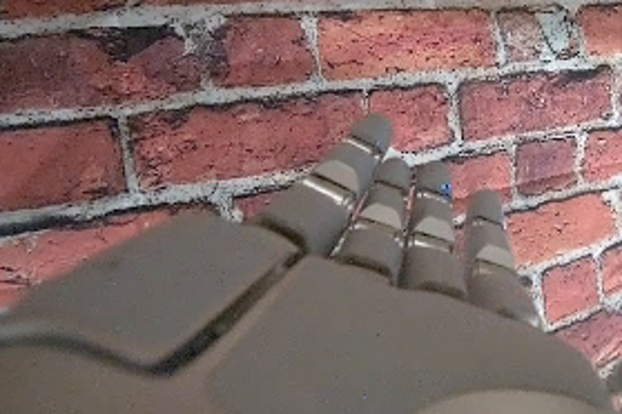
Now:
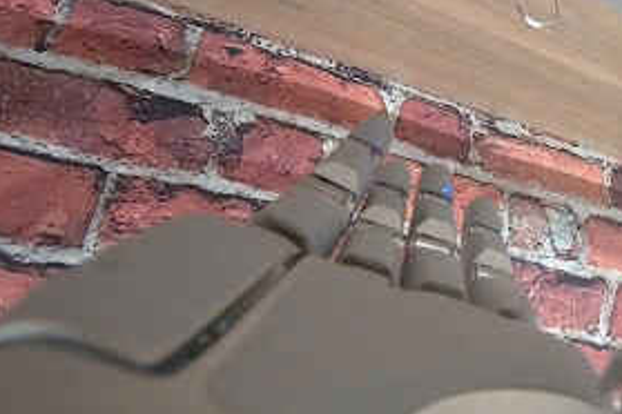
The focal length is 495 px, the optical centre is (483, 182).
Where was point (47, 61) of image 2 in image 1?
[7, 30]
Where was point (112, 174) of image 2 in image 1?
[121, 119]
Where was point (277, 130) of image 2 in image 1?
[251, 23]
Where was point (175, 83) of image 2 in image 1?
[135, 10]
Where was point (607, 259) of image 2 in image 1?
[607, 44]
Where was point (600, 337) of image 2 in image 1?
[615, 119]
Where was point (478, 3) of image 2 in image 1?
out of view
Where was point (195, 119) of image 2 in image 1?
[170, 39]
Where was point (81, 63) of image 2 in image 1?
[38, 21]
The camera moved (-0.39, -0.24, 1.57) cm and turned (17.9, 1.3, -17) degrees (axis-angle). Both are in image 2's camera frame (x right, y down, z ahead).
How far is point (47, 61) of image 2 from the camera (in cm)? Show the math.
In image 1: (7, 30)
Lens distortion: small, but non-square pixels can throw off triangulation
Depth by eye ≈ 39.4 cm
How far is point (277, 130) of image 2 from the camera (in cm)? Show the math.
In image 1: (251, 23)
Lens distortion: small, but non-square pixels can throw off triangulation
Depth by eye ≈ 45.0 cm
